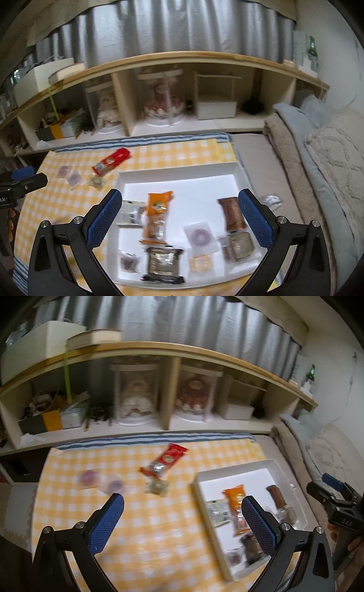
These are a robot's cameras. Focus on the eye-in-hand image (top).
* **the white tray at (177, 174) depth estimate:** 35.1 centimeters.
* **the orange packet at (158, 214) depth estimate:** 27.4 centimeters.
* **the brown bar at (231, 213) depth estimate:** 27.5 centimeters.
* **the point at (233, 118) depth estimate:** 57.4 centimeters.
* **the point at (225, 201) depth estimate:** 29.9 centimeters.
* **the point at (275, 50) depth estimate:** 50.5 centimeters.
